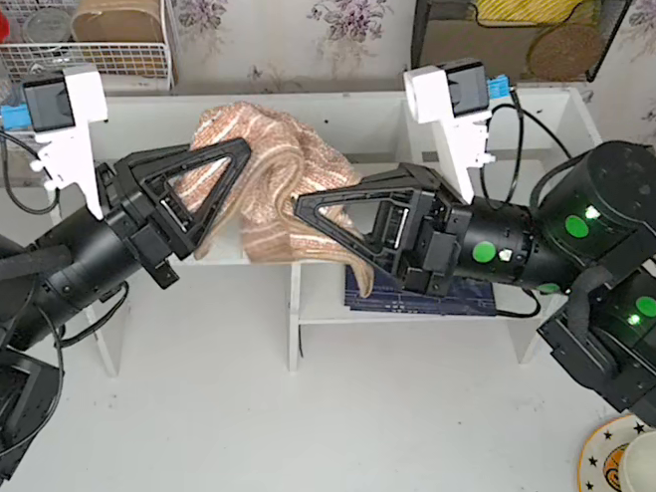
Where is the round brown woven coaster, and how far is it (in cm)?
(561, 52), 99.1 cm
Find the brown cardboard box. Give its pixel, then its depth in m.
(125, 6), 0.884 m
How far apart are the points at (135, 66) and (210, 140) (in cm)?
52.9
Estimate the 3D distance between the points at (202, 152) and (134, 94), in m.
0.52
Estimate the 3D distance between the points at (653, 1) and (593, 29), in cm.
14.3
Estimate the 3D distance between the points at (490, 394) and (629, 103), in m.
0.54
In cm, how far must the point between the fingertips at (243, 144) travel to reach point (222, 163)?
2.1
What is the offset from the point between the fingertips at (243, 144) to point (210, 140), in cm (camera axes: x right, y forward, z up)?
-2.1, -1.0, 0.1
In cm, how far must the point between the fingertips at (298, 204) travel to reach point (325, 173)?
2.7
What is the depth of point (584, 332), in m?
0.47
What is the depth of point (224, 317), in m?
1.04
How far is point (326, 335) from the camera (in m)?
1.04
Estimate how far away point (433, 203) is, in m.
0.47
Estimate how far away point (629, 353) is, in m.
0.46
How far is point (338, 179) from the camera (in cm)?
48.6
